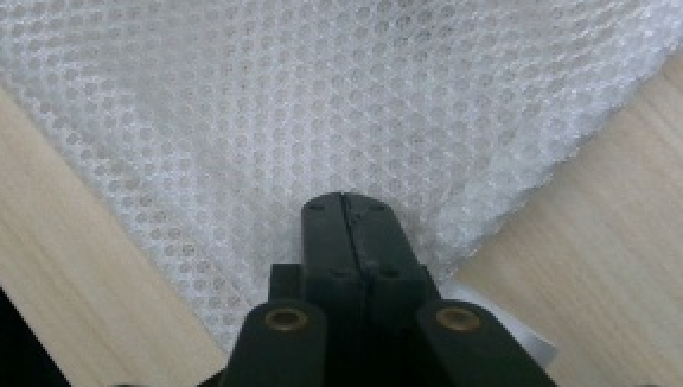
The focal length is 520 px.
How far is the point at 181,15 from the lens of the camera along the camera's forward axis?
108 millimetres

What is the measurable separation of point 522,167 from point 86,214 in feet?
0.313

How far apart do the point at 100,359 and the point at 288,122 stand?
72 mm

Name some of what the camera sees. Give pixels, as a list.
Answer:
- mesh cloth (318, 53)

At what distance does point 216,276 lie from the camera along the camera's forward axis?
9.9cm

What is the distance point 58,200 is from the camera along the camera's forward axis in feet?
0.386

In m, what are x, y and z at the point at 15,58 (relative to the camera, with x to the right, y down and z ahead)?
(-0.066, -0.028, 0.100)

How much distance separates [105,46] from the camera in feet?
0.353

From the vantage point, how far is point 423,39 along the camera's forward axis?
0.323 feet

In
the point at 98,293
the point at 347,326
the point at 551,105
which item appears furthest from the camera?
the point at 98,293

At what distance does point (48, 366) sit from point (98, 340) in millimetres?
40

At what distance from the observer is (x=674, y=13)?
0.094 meters

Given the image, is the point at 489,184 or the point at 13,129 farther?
the point at 13,129

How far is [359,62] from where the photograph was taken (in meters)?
0.099

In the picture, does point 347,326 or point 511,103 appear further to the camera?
point 511,103

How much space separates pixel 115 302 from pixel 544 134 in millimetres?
98

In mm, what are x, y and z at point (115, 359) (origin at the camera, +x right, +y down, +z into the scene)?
(-53, 39, 116)

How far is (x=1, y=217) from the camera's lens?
11.8 cm
